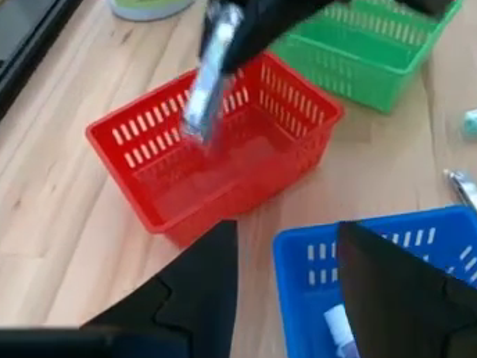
### Which is closer to the end-of-arm tool, the red basket @ <192, 185> or the silver nail clipper @ <210, 85>? Use a full sentence.
Between the red basket @ <192, 185> and the silver nail clipper @ <210, 85>, the closer to the fingers is the silver nail clipper.

### Give the distance from the end effector fingertips to the blue basket @ <441, 233>. I need it in metres. No need to be exact. Use a full sentence.
The Euclidean distance from the gripper fingertips to the blue basket @ <441, 233> is 0.18 m.

